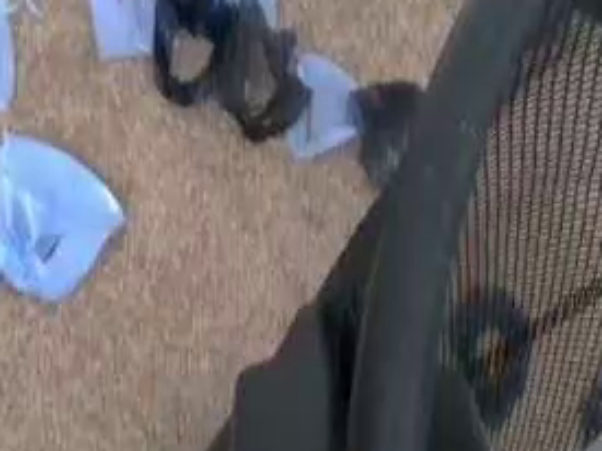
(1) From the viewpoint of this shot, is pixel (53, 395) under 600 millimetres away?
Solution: yes
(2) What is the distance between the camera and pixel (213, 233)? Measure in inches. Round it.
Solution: 14 inches, roughly.
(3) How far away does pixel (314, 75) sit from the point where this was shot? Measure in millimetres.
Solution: Estimated at 409 millimetres.
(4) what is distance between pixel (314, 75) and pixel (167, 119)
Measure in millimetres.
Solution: Around 88 millimetres.
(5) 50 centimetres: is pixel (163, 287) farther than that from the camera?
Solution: no
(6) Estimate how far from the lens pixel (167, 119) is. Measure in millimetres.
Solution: I'd say 370 millimetres.
